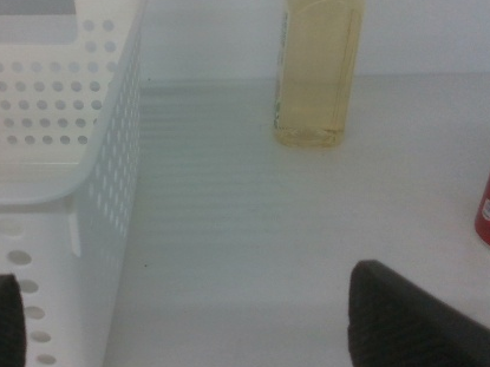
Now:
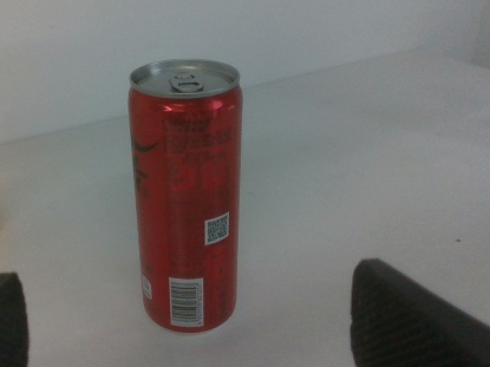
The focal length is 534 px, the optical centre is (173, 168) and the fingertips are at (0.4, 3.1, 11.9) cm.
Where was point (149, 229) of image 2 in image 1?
out of view
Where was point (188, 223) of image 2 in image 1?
out of view
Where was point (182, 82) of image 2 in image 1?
out of view
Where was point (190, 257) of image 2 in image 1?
out of view
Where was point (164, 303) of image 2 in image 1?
out of view
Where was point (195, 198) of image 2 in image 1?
out of view
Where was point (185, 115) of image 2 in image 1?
out of view
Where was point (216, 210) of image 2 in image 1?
out of view
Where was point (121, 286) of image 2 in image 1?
[449, 207]
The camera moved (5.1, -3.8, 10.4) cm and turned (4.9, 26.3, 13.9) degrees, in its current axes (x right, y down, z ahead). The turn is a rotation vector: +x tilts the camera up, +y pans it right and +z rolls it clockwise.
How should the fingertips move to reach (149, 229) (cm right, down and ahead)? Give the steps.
Same point in image 1: out of view, so can't triangulate
Depth by eye ~ 28.4 cm
Right of the camera = (x - centre x) * depth / focal length = (149 - 173) * 28.4 / 534 = -1.3 cm
Down from the camera = (y - centre y) * depth / focal length = (229 - 168) * 28.4 / 534 = 3.2 cm
From the fingertips = (right, down, depth) - fingertips = (-1.3, 3.2, 28.4) - (0.4, 3.1, 11.9) = (-1.7, 0.1, 16.5) cm
Would the fingertips close on that exact spot? no
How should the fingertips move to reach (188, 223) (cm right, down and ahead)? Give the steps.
Same point in image 1: out of view, so can't triangulate
Depth by eye ~ 27.1 cm
Right of the camera = (x - centre x) * depth / focal length = (188 - 173) * 27.1 / 534 = 0.8 cm
Down from the camera = (y - centre y) * depth / focal length = (223 - 168) * 27.1 / 534 = 2.8 cm
From the fingertips = (right, down, depth) - fingertips = (0.8, 2.8, 27.1) - (0.4, 3.1, 11.9) = (0.4, -0.3, 15.2) cm
Would the fingertips close on that exact spot? no
